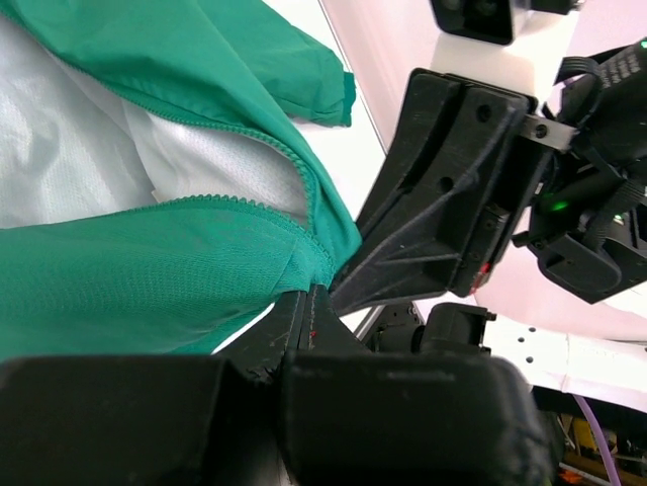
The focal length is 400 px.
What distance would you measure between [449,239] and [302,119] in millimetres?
360

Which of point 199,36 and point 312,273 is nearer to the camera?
point 312,273

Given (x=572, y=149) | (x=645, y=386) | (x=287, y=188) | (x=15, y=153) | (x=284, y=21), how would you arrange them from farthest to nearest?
1. (x=284, y=21)
2. (x=645, y=386)
3. (x=15, y=153)
4. (x=572, y=149)
5. (x=287, y=188)

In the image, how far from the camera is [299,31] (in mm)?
522

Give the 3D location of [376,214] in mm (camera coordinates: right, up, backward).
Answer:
(25, 15, -184)

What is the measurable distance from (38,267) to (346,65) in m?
0.58

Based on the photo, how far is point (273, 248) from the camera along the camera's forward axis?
14.5 centimetres

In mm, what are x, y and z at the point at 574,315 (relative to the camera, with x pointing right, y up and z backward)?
(440, -120, -689)

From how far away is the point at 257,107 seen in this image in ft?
0.56

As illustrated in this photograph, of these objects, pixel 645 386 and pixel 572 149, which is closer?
pixel 572 149

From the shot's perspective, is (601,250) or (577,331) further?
(577,331)

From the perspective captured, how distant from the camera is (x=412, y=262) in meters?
0.20

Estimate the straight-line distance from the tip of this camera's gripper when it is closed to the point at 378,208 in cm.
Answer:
5.9

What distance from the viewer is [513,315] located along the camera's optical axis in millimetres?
757

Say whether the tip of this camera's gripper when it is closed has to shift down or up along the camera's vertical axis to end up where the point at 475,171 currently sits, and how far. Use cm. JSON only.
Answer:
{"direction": "up", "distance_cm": 5.1}

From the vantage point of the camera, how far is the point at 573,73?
7.98 inches

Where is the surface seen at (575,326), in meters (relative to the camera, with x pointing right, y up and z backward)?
(0.448, -0.141, -0.698)

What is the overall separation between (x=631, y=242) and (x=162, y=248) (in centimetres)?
27.7

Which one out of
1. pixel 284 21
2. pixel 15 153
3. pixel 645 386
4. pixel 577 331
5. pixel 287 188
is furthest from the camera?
pixel 577 331

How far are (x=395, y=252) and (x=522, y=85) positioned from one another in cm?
9.3

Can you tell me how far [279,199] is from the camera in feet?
0.57

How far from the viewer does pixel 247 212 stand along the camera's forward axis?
5.94 inches

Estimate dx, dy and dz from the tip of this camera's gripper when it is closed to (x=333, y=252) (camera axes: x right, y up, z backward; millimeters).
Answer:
(10, 14, -20)

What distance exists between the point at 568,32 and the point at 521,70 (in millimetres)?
24

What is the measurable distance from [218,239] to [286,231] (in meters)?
0.03

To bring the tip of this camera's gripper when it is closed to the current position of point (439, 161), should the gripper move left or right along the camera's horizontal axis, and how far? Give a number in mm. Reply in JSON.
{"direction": "right", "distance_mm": 58}

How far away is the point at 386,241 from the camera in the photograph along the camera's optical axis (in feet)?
0.58
